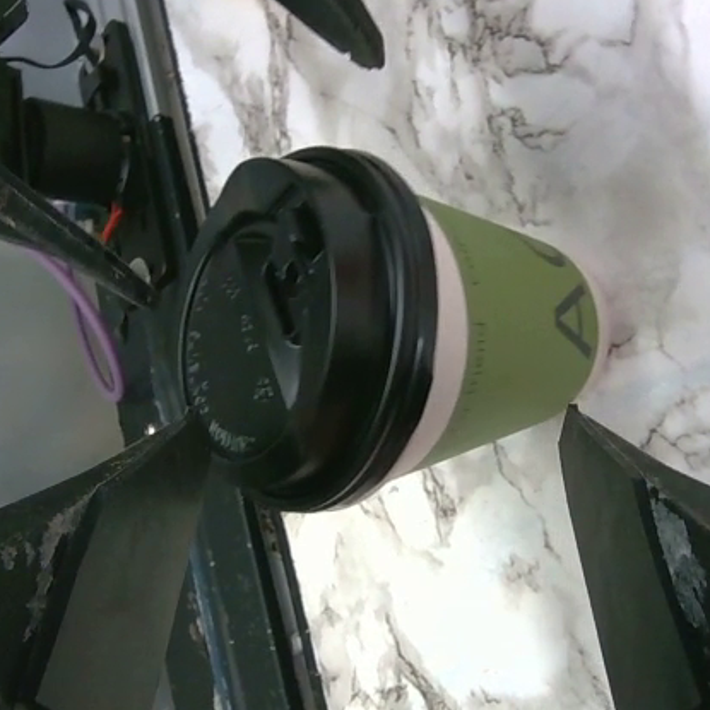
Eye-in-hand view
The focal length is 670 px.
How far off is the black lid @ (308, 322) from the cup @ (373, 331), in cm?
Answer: 1.5 cm
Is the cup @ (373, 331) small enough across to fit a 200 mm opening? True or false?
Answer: true
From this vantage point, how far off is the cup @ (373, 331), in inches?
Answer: 5.3 in
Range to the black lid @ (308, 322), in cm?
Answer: 13.9 cm
